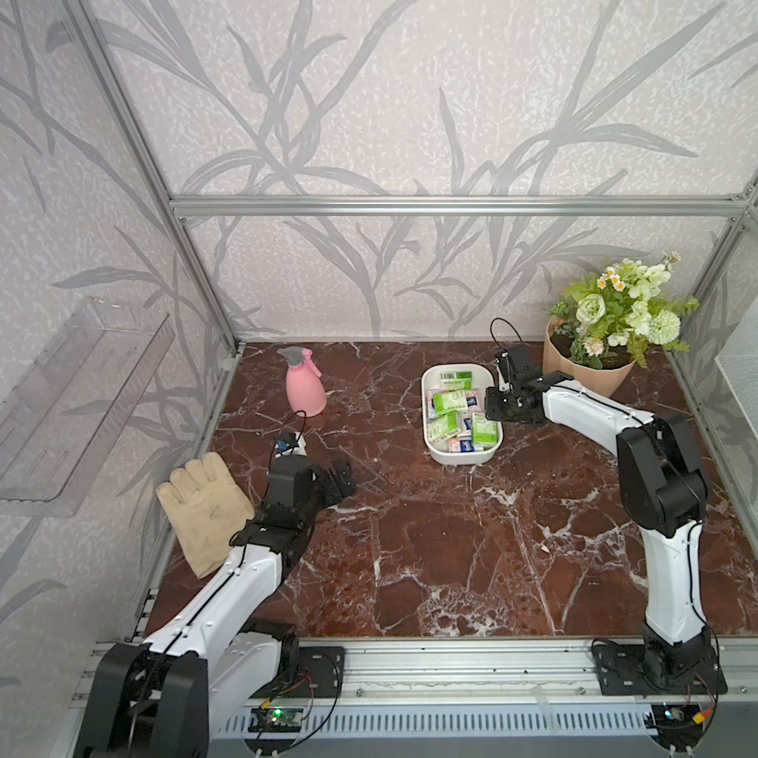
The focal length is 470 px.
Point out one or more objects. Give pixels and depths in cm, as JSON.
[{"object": "beige work glove", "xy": [203, 503], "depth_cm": 93.3}, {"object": "pink spray bottle", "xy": [304, 384], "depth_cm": 100.7}, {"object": "artificial green white flowers", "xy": [604, 311], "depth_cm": 89.8}]
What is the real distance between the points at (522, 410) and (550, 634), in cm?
38.5
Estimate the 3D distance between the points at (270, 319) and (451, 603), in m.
0.82
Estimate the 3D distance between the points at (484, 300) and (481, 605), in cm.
70.3
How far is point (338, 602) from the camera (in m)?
0.82
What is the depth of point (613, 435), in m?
0.60
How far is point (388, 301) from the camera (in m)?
1.18
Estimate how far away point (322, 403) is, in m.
1.09
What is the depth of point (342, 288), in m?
1.15
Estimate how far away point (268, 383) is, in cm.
114.0
